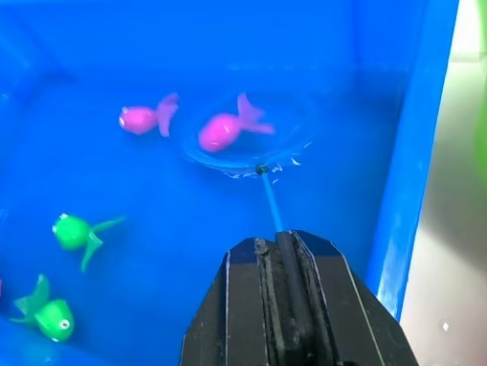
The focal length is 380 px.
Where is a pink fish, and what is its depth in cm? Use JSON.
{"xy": [222, 130], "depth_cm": 18.6}
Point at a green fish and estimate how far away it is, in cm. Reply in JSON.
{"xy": [53, 315], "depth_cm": 17.5}
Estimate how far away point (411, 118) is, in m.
0.113
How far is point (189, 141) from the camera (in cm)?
20.3
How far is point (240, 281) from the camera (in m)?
0.068
